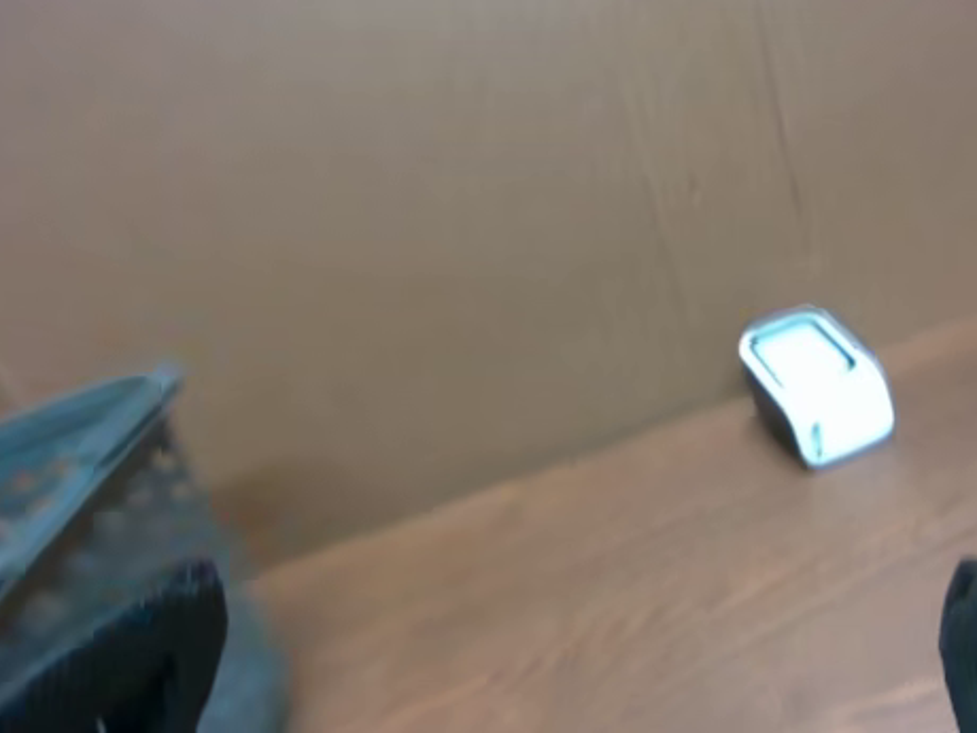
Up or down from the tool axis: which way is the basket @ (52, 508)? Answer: down
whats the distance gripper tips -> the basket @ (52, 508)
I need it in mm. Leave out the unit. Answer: 323
